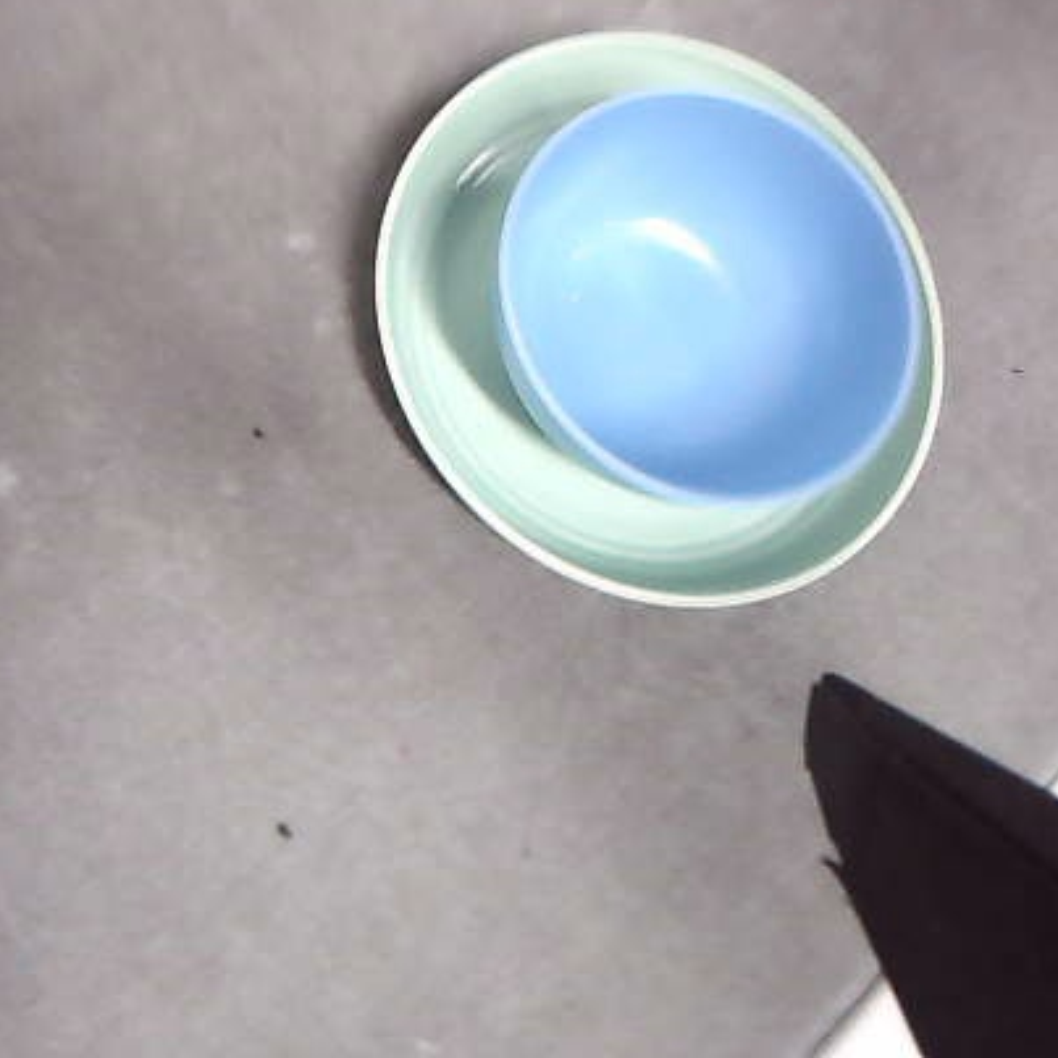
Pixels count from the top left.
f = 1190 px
How far into the scene is the blue bowl, counting from the camera?
roughly 42.7 cm
I'm about to grab the green plate. How wide is it?
roughly 20.1 cm
